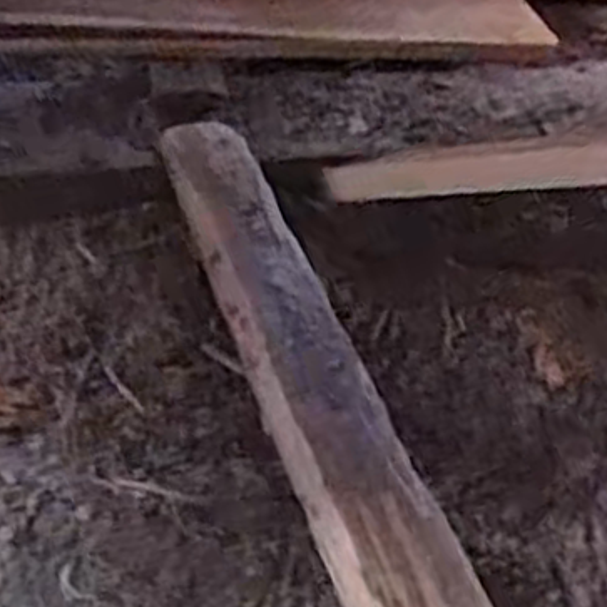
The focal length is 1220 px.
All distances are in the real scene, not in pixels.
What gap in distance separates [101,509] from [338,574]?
115 millimetres

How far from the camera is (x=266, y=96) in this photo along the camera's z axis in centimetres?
68.5

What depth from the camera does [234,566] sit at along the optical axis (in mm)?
549

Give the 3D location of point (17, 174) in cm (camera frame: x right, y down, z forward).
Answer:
(-15.0, -6.8, 63.4)

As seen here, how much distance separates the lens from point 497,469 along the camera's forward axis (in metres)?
0.615

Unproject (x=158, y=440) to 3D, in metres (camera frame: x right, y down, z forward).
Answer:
(-0.070, 0.066, 0.590)

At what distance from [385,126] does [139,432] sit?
0.231 m

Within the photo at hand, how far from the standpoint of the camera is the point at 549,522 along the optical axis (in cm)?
59.1

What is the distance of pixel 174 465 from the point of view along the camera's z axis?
1.901 feet

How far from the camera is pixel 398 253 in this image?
0.691 metres

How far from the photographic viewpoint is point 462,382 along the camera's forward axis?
2.151ft

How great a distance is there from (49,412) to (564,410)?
265mm

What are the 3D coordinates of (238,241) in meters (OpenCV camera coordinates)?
(-0.032, -0.031, 0.602)

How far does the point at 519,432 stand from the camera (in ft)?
2.082

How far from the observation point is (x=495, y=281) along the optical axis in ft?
2.274

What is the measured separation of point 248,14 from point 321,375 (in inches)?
9.49

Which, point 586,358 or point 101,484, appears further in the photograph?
point 586,358

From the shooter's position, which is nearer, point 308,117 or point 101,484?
point 101,484

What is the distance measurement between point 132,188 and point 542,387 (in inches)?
9.55

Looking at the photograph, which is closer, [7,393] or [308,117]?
[7,393]

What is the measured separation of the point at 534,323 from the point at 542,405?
54mm
